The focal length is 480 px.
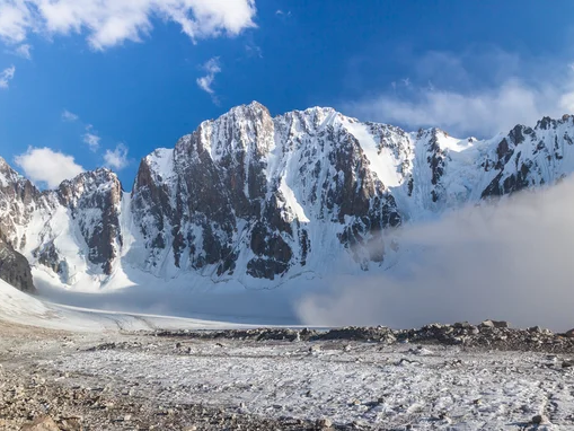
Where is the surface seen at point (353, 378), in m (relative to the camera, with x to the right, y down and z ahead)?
(2.23, 5.47, 16.31)

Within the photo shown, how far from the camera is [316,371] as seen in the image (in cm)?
1777

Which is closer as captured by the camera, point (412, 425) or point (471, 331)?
point (412, 425)

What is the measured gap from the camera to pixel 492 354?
19481 mm

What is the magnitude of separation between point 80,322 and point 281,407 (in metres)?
71.8

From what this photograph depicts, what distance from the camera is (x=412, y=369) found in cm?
1717

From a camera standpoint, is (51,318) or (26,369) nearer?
(26,369)

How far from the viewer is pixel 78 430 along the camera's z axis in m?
11.2

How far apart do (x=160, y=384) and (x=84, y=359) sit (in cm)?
936

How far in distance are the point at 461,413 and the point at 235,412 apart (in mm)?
5868

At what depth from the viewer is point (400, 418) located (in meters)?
12.1

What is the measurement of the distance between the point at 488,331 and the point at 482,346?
280 cm

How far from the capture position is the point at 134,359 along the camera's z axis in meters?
23.6

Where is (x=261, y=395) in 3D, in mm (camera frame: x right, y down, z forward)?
(-806, 5558, 14910)

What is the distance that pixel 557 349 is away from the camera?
64.9ft

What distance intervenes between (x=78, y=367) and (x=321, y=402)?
44.7 feet

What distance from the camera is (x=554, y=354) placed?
18566mm

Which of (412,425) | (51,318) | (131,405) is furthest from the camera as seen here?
(51,318)

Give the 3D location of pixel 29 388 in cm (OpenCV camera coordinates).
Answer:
(-914, 615, 1685)

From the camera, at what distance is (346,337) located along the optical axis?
28.9 m

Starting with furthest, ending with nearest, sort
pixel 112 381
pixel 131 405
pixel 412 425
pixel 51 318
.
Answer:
1. pixel 51 318
2. pixel 112 381
3. pixel 131 405
4. pixel 412 425

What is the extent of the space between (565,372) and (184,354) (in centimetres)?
1752

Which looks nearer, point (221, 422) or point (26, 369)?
point (221, 422)
